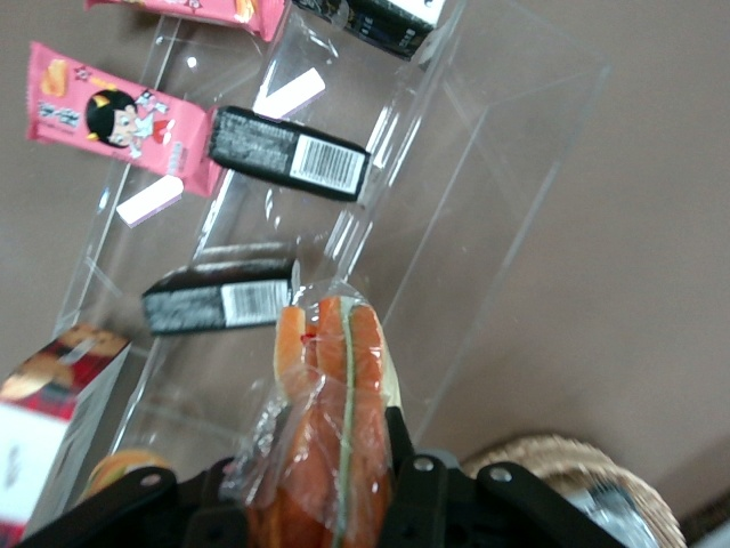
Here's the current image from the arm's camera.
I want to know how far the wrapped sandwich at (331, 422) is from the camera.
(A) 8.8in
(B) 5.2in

B

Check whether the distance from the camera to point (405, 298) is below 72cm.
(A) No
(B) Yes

B

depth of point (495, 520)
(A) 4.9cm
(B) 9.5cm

B

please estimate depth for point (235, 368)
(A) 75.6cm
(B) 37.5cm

B

